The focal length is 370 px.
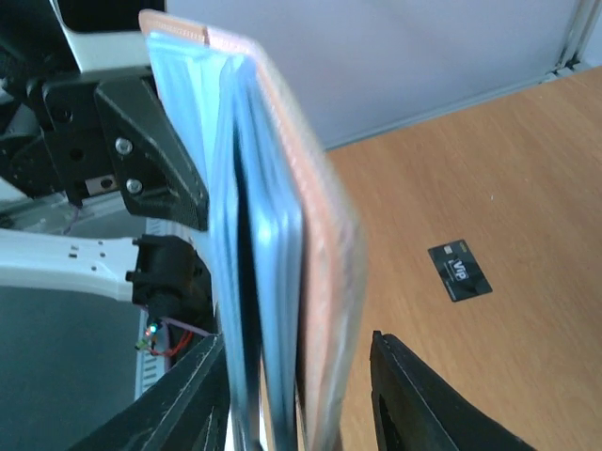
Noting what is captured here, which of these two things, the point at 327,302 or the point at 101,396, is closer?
the point at 327,302

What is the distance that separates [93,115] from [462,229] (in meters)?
0.493

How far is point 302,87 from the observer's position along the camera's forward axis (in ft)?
2.113

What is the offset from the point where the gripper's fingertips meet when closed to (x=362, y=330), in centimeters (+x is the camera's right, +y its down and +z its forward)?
(8.3, 10.6, 38.4)

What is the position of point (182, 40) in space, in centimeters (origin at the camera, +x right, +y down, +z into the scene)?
(-3.7, -5.7, 11.5)

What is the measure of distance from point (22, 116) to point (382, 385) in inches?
11.19

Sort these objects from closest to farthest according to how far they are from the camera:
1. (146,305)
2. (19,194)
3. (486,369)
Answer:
1. (19,194)
2. (486,369)
3. (146,305)

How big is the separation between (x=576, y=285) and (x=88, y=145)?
1.751 ft

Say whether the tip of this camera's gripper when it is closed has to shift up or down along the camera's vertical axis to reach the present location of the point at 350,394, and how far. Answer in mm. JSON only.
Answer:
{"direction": "down", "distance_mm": 171}

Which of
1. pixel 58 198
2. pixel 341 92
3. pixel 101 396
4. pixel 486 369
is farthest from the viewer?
pixel 58 198

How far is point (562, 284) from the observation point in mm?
455

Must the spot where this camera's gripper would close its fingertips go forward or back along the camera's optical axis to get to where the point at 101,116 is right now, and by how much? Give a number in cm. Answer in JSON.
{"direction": "forward", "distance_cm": 6.6}

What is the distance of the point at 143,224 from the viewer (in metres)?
0.681

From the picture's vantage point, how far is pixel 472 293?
0.474 metres

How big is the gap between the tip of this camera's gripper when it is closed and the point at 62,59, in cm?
21.8

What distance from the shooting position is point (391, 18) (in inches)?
22.86

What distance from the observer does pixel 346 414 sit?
0.427 m

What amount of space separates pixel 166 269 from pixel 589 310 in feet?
1.646

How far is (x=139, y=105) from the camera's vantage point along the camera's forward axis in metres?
0.151

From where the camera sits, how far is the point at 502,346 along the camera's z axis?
0.431m

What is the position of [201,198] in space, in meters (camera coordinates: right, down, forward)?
(-0.035, -0.009, 0.133)

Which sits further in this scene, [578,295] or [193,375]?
[578,295]

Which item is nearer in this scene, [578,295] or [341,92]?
[578,295]

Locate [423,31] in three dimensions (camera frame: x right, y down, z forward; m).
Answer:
(0.208, -0.317, 0.608)

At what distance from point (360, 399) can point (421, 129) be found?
0.462 metres

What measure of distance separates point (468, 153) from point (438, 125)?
0.084 m

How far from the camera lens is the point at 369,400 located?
16.94 inches
